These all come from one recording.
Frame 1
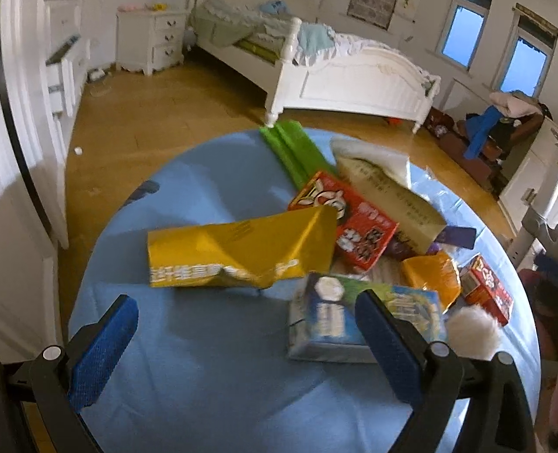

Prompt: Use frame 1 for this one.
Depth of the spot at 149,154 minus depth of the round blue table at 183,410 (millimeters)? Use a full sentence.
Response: The difference in camera distance, the spot at 149,154 minus the round blue table at 183,410, is 1002 mm.

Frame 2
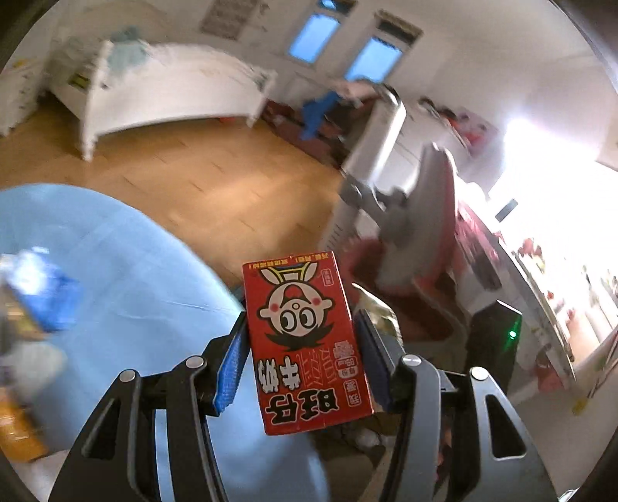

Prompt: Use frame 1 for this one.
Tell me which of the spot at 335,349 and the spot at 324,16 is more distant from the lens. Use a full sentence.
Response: Between the spot at 324,16 and the spot at 335,349, the one that lies farther from the camera is the spot at 324,16.

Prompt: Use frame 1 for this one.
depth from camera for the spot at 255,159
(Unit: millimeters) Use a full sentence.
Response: The camera sees the spot at 255,159 at a depth of 295 mm.

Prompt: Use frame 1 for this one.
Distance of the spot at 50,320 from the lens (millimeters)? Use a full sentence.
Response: The distance between the lens and the spot at 50,320 is 427 mm.

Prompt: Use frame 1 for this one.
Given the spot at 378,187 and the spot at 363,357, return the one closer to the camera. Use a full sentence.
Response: Between the spot at 363,357 and the spot at 378,187, the nearer to the camera turns out to be the spot at 363,357.

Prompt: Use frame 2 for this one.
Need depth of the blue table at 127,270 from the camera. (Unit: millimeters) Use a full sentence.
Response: The camera sees the blue table at 127,270 at a depth of 172 mm.

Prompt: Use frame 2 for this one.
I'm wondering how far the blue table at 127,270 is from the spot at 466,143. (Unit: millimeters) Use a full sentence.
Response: A string stretched from the spot at 466,143 to the blue table at 127,270 would measure 2529 mm.

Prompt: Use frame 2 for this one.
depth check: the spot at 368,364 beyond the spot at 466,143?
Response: nope

